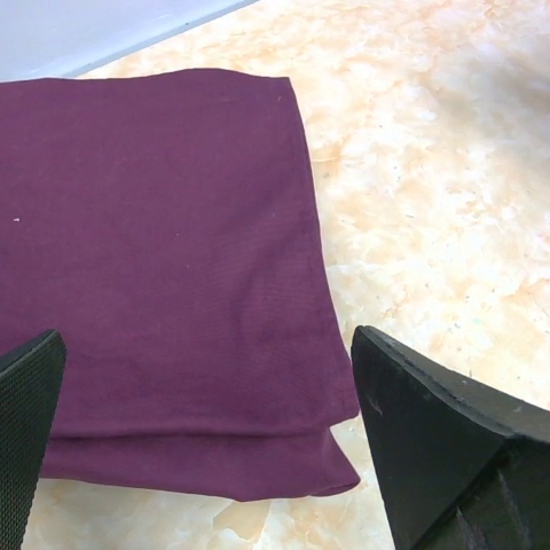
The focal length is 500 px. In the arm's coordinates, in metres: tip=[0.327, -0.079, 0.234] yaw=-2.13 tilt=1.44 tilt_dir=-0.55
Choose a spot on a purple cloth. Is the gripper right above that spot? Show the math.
Purple cloth: at (89, 209)
Going straight down, the gripper lands at: (226, 451)
Error right in the image ≈ -0.100 m
Error up in the image ≈ 0.179 m
Image right, in the arm's axes = (cos(yaw), sin(yaw)) = (cos(-2.13), sin(-2.13)) = (-0.531, -0.848)
Image up, in the arm's axes = (-sin(yaw), cos(yaw)) = (0.848, -0.531)
Move = error right × image right + error up × image up = -0.100 × (-0.531, -0.848) + 0.179 × (0.848, -0.531) = (0.205, -0.010) m
New position = tip + move = (0.327, -0.079) + (0.205, -0.010) = (0.532, -0.089) m
Length of the move = √(0.205² + (-0.010)²) = 0.205 m
Lined up (within 0.02 m)? 0.205 ≥ 0.02, so no
